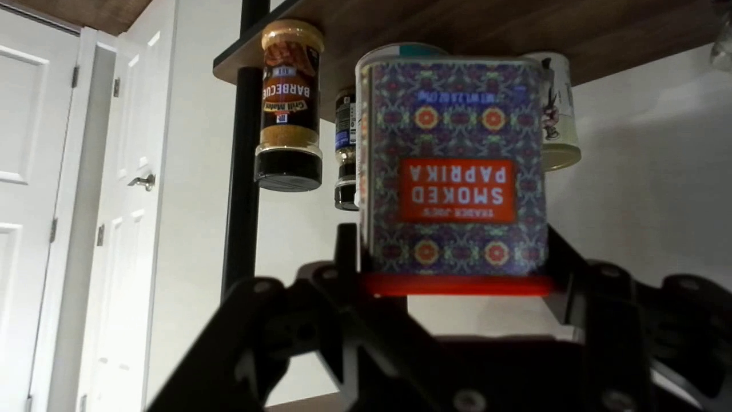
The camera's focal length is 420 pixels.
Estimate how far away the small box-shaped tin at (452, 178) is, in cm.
13.9
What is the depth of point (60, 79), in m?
2.08
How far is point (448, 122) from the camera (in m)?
0.14
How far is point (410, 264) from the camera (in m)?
0.13
